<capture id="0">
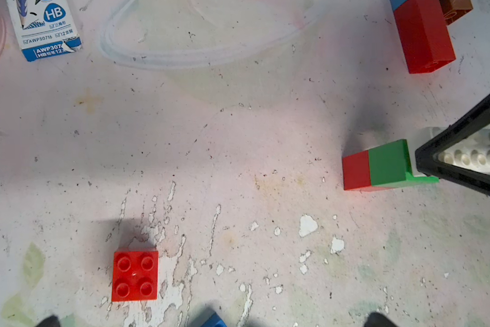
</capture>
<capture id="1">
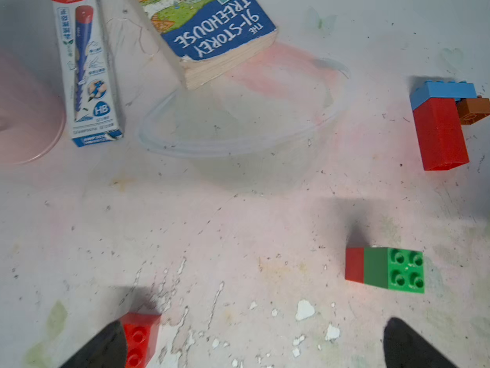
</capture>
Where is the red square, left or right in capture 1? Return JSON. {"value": "left"}
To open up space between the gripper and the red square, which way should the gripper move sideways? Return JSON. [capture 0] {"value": "right"}
